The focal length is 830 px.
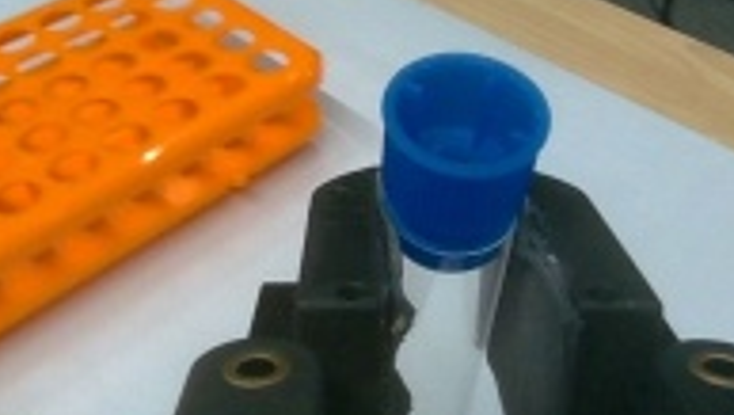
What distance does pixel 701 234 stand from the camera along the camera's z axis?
13.03 inches

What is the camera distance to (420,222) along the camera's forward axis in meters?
0.07

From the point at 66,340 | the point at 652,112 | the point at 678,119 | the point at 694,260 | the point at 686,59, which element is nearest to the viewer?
the point at 66,340

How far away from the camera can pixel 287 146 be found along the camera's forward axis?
34.8 centimetres

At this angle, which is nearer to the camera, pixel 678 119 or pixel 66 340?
pixel 66 340

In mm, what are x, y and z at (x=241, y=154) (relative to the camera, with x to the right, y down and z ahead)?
(-52, -22, 339)

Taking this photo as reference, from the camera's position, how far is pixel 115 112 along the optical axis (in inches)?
12.61

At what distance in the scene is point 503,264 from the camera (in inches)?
3.22

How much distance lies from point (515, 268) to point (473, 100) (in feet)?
0.08

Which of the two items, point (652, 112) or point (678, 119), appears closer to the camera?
point (652, 112)

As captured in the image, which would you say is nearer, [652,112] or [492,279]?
[492,279]

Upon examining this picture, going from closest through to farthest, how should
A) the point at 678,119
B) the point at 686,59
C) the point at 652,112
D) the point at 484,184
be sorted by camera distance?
the point at 484,184
the point at 652,112
the point at 678,119
the point at 686,59

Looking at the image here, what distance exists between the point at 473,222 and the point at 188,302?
25.7 cm

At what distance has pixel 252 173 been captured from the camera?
0.34m

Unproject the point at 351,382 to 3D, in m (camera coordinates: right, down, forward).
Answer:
(-0.001, 0.016, 0.076)

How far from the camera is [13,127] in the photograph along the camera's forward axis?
310mm

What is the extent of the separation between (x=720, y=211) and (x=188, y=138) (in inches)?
8.47

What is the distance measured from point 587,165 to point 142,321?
0.20m

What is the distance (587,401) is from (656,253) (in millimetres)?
265

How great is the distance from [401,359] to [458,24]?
0.37 metres

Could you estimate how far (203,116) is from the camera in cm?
31.5

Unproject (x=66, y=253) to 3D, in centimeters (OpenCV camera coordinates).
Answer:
(-11.0, 1.7, 30.1)

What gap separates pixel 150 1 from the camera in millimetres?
372
